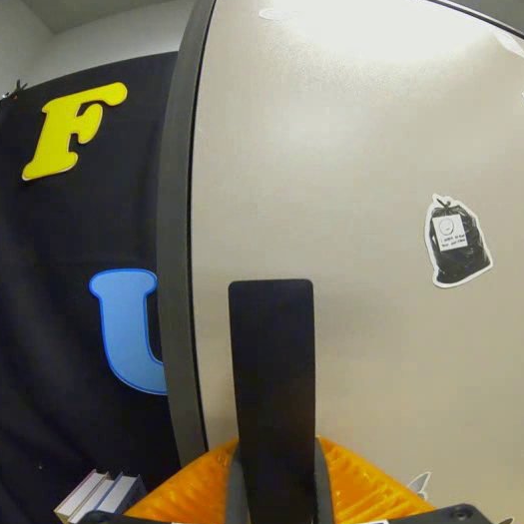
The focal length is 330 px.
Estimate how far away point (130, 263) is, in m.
0.604
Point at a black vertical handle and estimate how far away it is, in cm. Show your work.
Position in the image: (270, 461)
Opposite edges: (235, 408), (313, 405)
Apparent size = sqrt((313 - 235)^2 + (408 - 405)^2) = 78 px
True size ≈ 2.9 cm
Distance = focal length * true size / apparent size = 330 * 2.9 / 78 = 12.3 cm
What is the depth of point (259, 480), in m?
0.115
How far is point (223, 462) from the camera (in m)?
0.121
